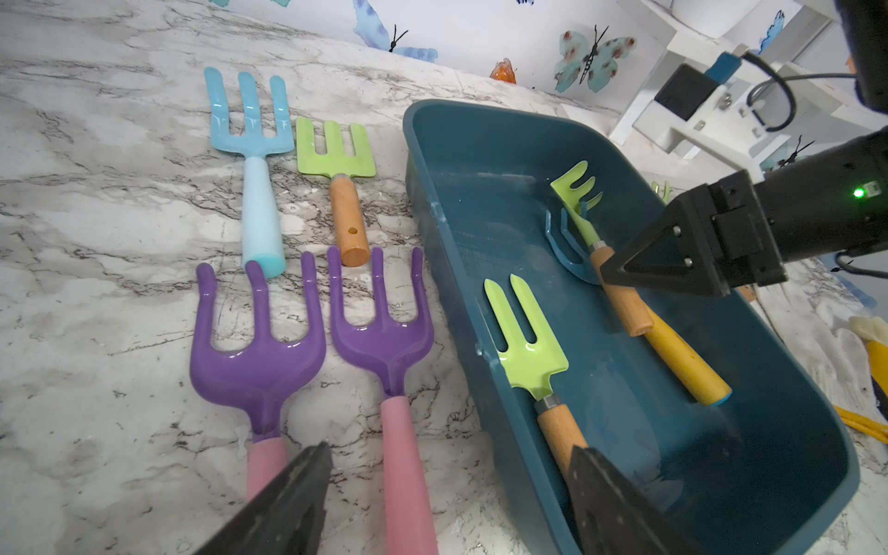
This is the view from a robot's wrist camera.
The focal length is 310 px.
1. Which is the closer one to the gripper tips, the green hand rake or the pink handle?
A) the green hand rake
B) the pink handle
B) the pink handle
2. What is the depth gap between the gripper fingertips and the storage box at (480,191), along the approach direction only?
A) 276 mm
B) 1155 mm
C) 445 mm
D) 717 mm
A) 276 mm
3. Quick one: is the storage box leftward of the tool tip?
A) No
B) Yes
A) No
4. My camera shows the storage box; should I move up or down in this frame to point straight at it?
A) down
B) up
B) up
